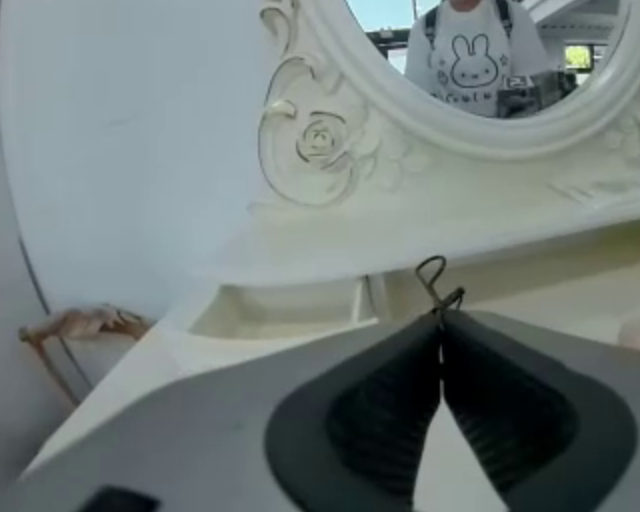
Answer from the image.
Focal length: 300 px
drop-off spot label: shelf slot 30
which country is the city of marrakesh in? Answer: morocco
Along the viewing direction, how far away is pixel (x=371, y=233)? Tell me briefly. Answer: Approximately 31.8cm.
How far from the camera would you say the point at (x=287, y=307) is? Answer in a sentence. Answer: It's about 32.4cm away.
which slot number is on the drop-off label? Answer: the label says slot 30.
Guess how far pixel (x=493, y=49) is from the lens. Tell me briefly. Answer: About 27.1cm.
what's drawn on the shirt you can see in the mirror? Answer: a cartoon bunny face
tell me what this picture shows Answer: a gripper is holding a small piece of bent wire in front of an ornate off-white vanity with a mirror.
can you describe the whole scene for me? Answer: a gripper with dark, ridged fingertips is pinching a thin looped piece of metal over a cream-colored vanity. the vanity has a carved mirror frame, and the mirror reflects someone in a white top. there's a pale wall on the left with something wooden standing near it.
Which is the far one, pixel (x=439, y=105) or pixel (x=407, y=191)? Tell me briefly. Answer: Pixel (x=407, y=191).
